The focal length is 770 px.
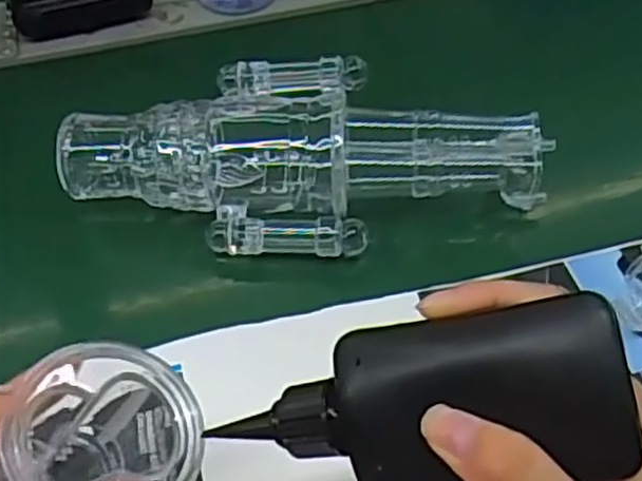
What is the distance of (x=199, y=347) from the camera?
1.358 ft

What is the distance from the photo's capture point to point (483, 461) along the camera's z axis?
0.223 metres

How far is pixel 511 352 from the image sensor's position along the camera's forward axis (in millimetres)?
225

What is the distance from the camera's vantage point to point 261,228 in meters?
0.474

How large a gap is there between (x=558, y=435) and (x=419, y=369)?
4.4 cm

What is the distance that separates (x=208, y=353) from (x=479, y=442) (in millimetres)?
218

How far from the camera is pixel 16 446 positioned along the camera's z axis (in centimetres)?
25.3

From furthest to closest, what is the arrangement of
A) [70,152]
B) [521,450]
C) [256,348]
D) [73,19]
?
1. [73,19]
2. [70,152]
3. [256,348]
4. [521,450]

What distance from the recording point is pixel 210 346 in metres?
0.416

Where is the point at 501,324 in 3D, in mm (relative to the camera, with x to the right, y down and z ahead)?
(53, 25, 228)

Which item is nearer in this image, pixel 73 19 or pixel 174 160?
pixel 174 160

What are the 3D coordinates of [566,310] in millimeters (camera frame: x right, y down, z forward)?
(71, 20, 224)

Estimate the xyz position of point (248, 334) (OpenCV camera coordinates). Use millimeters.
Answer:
(-40, 52, 422)

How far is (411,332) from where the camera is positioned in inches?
9.62

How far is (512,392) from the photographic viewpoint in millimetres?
226

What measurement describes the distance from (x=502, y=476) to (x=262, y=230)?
277mm

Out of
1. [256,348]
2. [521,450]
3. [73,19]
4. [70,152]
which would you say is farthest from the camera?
[73,19]

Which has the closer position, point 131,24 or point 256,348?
point 256,348

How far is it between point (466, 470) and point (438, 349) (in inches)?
1.43

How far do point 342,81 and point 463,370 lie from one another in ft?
0.971

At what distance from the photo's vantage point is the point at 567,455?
0.736ft

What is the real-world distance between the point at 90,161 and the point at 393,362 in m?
0.301

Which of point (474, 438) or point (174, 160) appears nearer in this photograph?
point (474, 438)
